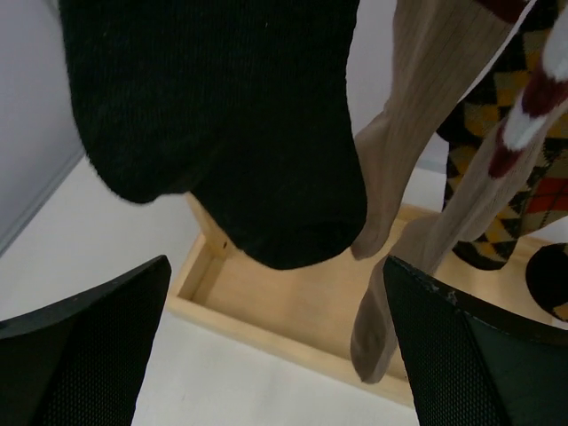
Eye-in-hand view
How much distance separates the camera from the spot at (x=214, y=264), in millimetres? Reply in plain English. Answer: In this image, the depth of the spot at (x=214, y=264) is roughly 485mm.
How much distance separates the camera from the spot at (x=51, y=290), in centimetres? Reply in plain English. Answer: The distance between the lens and the spot at (x=51, y=290) is 48.2cm.
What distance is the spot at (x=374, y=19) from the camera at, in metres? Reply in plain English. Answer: The distance from the camera to the spot at (x=374, y=19) is 0.432m.
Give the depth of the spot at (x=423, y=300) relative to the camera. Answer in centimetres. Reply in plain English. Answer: The z-distance from the camera to the spot at (x=423, y=300) is 11.1cm.
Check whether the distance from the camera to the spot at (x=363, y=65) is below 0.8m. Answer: yes
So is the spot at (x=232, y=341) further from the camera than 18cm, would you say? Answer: yes
